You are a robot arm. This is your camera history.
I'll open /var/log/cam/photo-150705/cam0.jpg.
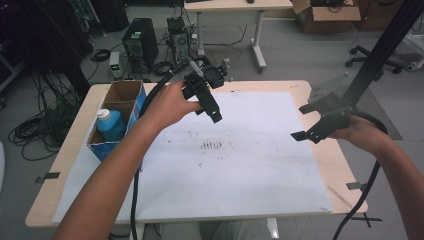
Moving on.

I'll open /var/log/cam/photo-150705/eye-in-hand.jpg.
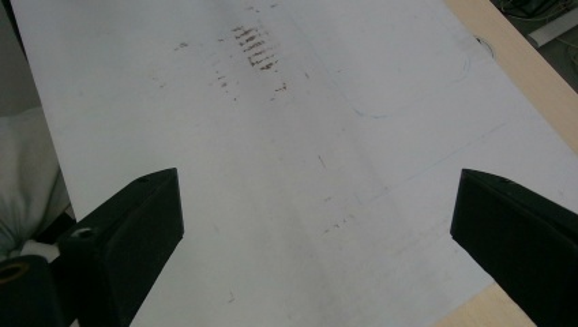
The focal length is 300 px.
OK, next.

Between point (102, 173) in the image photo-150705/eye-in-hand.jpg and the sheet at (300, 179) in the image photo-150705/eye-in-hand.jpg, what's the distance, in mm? 197
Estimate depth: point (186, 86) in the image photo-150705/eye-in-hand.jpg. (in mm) 331
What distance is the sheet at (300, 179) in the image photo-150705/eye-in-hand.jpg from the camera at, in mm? 302
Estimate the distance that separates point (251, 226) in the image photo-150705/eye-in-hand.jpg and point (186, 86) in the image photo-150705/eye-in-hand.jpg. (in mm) 173
